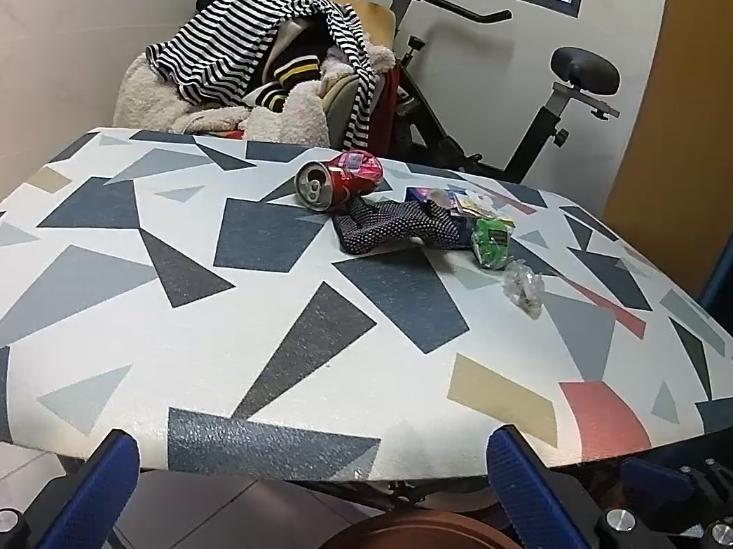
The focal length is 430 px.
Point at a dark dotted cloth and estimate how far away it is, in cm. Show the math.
Location: (365, 225)
Edge pixels: (334, 226), (453, 219)
Apparent span = √((453 − 334)² + (226 − 219)²) = 119 px
Physical span ≈ 11.9 cm
Distance = focal length × physical span ÷ apparent span = 430 × 11.9 ÷ 119 = 43.0 cm
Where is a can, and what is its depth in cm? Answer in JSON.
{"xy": [326, 183], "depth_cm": 44.3}
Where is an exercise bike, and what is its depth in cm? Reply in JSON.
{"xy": [583, 73], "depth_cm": 81.1}
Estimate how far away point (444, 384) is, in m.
0.28
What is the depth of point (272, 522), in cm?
66.0
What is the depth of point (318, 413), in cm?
24.4
